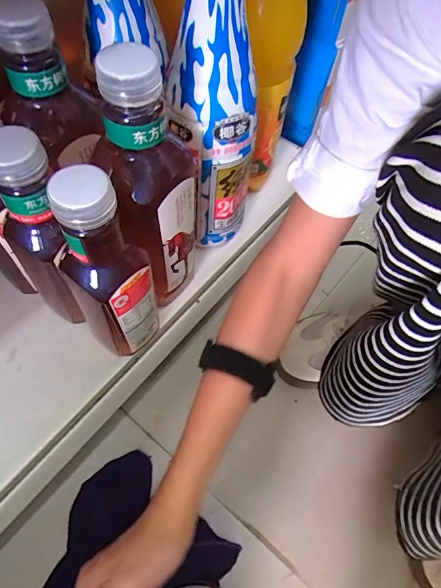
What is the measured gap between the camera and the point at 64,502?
44.8cm

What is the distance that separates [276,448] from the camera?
1.623 feet

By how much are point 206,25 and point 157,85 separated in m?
0.074

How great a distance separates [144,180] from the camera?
12.30 inches

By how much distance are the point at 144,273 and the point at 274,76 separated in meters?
0.236

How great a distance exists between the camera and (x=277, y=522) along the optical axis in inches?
17.68

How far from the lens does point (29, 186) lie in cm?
27.7

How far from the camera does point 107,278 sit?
32.0 centimetres

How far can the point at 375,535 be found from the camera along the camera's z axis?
452 mm

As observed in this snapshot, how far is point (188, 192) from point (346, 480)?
38.4 cm

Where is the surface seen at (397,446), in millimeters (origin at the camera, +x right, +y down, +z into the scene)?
(223, 191, 508)

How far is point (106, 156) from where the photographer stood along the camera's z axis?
0.302 meters

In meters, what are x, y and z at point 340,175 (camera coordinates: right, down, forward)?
(0.081, -0.080, 0.273)

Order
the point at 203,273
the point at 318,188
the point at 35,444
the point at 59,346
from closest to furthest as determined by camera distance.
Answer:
the point at 318,188
the point at 35,444
the point at 59,346
the point at 203,273

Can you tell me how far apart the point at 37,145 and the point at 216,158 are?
151mm

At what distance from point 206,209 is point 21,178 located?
195 millimetres

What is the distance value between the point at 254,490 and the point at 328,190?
0.355 meters

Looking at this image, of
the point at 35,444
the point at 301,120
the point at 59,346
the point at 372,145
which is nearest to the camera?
the point at 372,145

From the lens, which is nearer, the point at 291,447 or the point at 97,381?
the point at 97,381

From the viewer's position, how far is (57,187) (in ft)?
0.824

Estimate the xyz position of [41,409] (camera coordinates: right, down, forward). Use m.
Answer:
(-0.167, 0.107, 0.376)

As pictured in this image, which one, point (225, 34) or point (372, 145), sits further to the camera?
point (225, 34)

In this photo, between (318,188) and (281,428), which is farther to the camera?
(281,428)
